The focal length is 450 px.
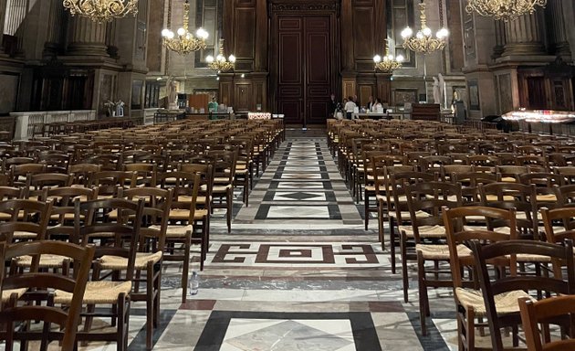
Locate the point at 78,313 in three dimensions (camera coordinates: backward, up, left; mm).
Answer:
(-2150, -662, 1009)

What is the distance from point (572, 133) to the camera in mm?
14930

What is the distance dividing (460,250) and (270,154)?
1367 cm

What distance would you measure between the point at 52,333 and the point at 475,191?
3.98 metres

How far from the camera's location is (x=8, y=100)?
750 inches

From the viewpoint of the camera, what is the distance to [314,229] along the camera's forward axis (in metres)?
6.96

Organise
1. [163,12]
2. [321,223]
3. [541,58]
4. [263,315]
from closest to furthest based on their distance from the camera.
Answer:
1. [263,315]
2. [321,223]
3. [541,58]
4. [163,12]

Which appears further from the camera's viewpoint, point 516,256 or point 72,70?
point 72,70

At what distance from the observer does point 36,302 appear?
135 inches

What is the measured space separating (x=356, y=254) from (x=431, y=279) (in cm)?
120

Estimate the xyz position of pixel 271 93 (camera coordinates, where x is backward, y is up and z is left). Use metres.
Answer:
(-31.00, 5.67, 1.11)

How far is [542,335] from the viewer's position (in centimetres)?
207

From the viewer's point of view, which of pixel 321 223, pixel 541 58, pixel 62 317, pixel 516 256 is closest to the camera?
pixel 62 317

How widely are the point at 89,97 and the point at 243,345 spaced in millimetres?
19398

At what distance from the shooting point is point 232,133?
12.5 meters

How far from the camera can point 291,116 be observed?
32000 millimetres

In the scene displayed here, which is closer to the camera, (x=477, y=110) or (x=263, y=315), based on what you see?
(x=263, y=315)

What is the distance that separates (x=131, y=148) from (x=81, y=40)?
46.6ft

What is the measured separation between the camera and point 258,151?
12.4m

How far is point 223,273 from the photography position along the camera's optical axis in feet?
16.3

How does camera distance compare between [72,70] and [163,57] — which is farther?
[163,57]

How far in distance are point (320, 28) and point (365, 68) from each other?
4.66 m

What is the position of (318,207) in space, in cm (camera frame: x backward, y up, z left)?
(-866, -63, -61)
